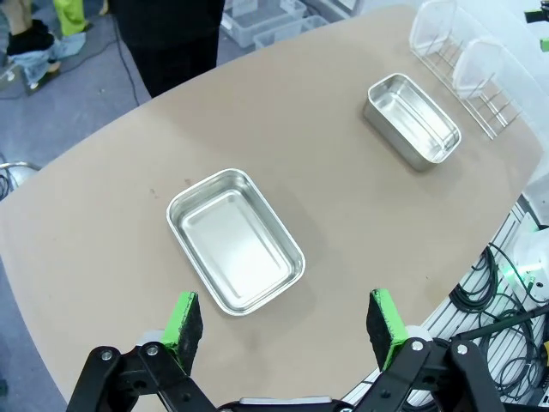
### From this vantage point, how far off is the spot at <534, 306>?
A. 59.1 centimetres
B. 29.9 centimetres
A

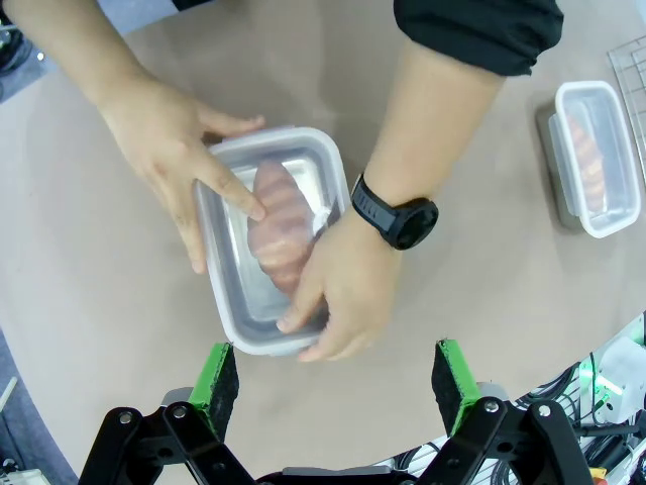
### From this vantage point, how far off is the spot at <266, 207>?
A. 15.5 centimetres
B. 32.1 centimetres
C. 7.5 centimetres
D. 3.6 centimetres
B

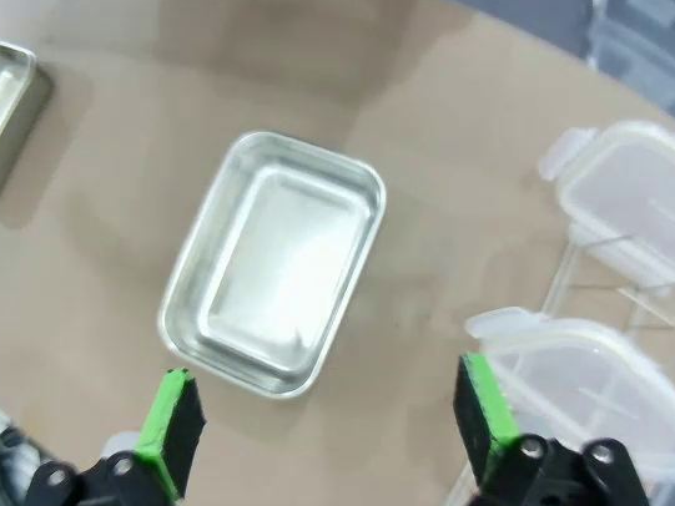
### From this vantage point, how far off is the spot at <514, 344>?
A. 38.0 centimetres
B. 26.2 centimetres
B

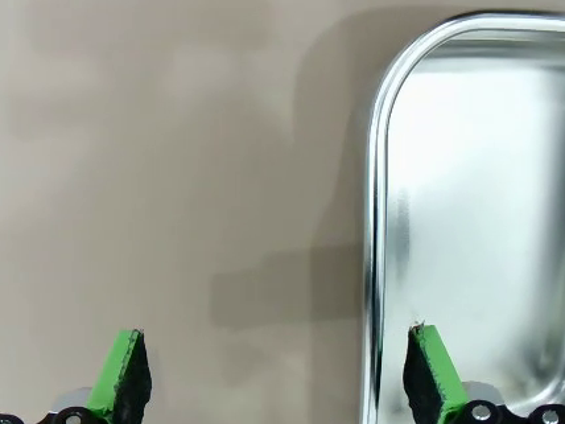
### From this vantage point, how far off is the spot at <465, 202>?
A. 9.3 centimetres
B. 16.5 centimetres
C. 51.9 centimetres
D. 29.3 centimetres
B

